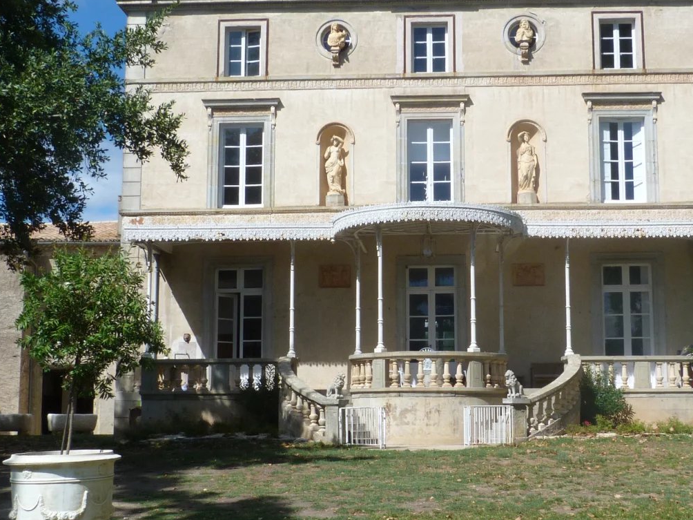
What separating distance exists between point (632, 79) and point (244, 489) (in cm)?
1357

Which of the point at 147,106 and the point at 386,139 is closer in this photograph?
the point at 147,106

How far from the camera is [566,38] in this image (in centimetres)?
2037

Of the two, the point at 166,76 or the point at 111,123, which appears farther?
the point at 166,76

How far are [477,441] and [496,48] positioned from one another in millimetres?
9378

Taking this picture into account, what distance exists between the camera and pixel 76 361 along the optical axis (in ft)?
33.8

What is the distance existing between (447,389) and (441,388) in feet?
0.35

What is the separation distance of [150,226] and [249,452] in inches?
262

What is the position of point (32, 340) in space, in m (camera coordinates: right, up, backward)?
(-3.32, -0.86, -10.24)

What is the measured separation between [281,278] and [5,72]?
28.4 feet

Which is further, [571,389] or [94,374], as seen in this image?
[571,389]

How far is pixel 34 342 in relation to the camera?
1018cm

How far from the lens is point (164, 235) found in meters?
19.1

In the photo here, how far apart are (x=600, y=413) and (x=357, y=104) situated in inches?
336

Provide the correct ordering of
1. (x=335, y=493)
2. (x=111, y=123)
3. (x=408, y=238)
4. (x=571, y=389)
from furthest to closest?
(x=408, y=238), (x=571, y=389), (x=111, y=123), (x=335, y=493)

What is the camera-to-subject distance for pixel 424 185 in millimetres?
20352

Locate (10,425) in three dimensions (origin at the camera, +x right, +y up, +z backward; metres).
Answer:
(-7.29, -3.60, -20.93)

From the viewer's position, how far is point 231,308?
804 inches

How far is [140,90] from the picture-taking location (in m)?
16.7

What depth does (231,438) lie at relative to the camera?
16357 millimetres

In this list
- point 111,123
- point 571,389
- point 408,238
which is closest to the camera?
point 111,123

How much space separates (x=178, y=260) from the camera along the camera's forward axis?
67.1ft

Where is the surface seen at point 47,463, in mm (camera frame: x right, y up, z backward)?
(-1828, -1253, -5874)
